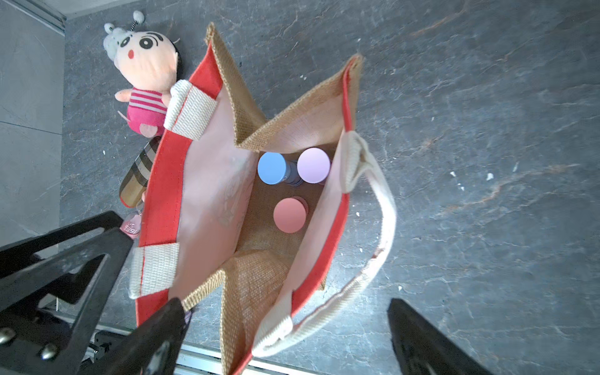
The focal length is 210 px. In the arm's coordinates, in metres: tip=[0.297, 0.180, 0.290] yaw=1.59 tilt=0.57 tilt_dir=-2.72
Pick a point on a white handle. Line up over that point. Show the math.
White handle: pixel (288, 333)
Spot straight below the gripper: (330, 227)
Error right in the image ≈ -0.016 m
Error up in the image ≈ -0.043 m
Image right, in the arm's axes = (cos(yaw), sin(yaw)) = (cos(1.59), sin(1.59)) = (-0.019, 1.000)
Image up, in the arm's axes = (-sin(yaw), cos(yaw)) = (-1.000, -0.019)
Move = error right * image right + error up * image up = -0.016 * (-0.019, 1.000) + (-0.043) * (-1.000, -0.019) = (0.043, -0.015) m
Target = tip + move = (0.297, 0.180) + (0.043, -0.015) = (0.340, 0.165) m
Length of the move = sqrt(0.043^2 + (-0.015)^2) = 0.046 m
Lined up to begin with (within 0.02 m)? 0.046 >= 0.02, so no
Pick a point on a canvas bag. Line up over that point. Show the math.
Canvas bag: pixel (248, 255)
Spot straight below the gripper: (330, 227)
Error right in the image ≈ -0.073 m
Error up in the image ≈ -0.009 m
Image right, in the arm's axes = (cos(yaw), sin(yaw)) = (cos(1.59), sin(1.59)) = (-0.019, 1.000)
Image up, in the arm's axes = (-sin(yaw), cos(yaw)) = (-1.000, -0.019)
Move = error right * image right + error up * image up = -0.073 * (-0.019, 1.000) + (-0.009) * (-1.000, -0.019) = (0.010, -0.073) m
Target = tip + move = (0.297, 0.180) + (0.010, -0.073) = (0.307, 0.107) m
Length of the move = sqrt(0.010^2 + (-0.073)^2) = 0.074 m
Lined up to begin with (within 0.02 m)? 0.074 >= 0.02, so no
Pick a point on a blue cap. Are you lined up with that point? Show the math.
Blue cap: pixel (272, 163)
Spot straight below the gripper: (330, 227)
Error right in the image ≈ -0.069 m
Error up in the image ≈ 0.091 m
Image right, in the arm's axes = (cos(yaw), sin(yaw)) = (cos(1.59), sin(1.59)) = (-0.019, 1.000)
Image up, in the arm's axes = (-sin(yaw), cos(yaw)) = (-1.000, -0.019)
Move = error right * image right + error up * image up = -0.069 * (-0.019, 1.000) + 0.091 * (-1.000, -0.019) = (-0.090, -0.071) m
Target = tip + move = (0.297, 0.180) + (-0.090, -0.071) = (0.207, 0.109) m
Length of the move = sqrt((-0.090)^2 + (-0.071)^2) = 0.115 m
Lined up (within 0.02 m)? 0.115 >= 0.02, so no
